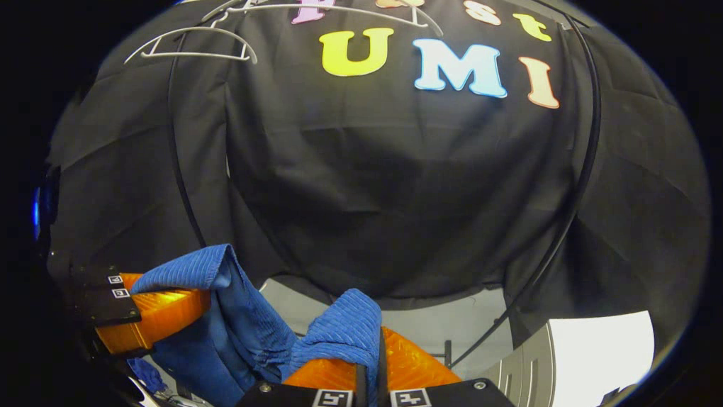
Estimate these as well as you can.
The jacket located at (341,335) and the point at (406,274): which is further from the camera?
[a] the point at (406,274) [b] the jacket located at (341,335)
Answer: a
Which of the point at (431,283) or the point at (514,102) is the shorter distance from the camera?
[a] the point at (514,102) [b] the point at (431,283)
Answer: a
Can you tell how far the point at (388,394) is from the camera?
[a] 3.0 cm [b] 10.5 cm [c] 5.6 cm
Answer: c
The point at (550,152) and the jacket located at (341,335): distance?
[a] 105.2 cm [b] 59.2 cm
Answer: a
For this image, determine the depth of the point at (483,242).
[a] 46.6 cm [b] 85.1 cm [c] 155.2 cm
Answer: b
The point at (550,152) is how far from the camera?
[a] 113.6 cm [b] 42.0 cm [c] 69.1 cm [d] 186.7 cm
Answer: c
